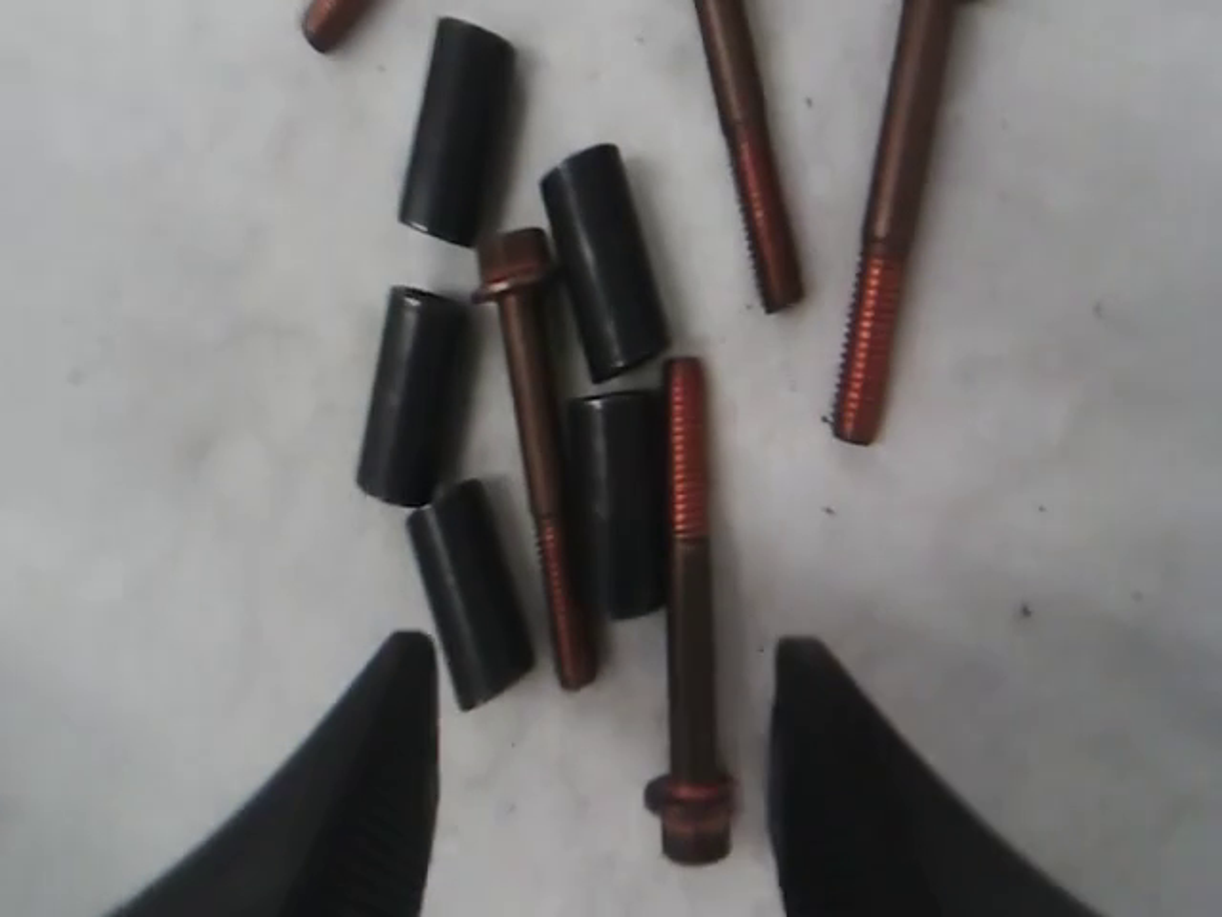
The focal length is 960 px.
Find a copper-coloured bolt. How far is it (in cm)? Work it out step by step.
Position in the image: (694, 797)
Endpoints: (689, 360), (689, 864)
Apparent size = 864 - 360 = 504 px
True size: about 8.5 cm
Distance = focal length * true size / apparent size = 960 * 8.5 / 504 = 16.2 cm
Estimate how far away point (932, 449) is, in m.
0.15
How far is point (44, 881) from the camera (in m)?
0.24
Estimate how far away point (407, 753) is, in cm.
10.3
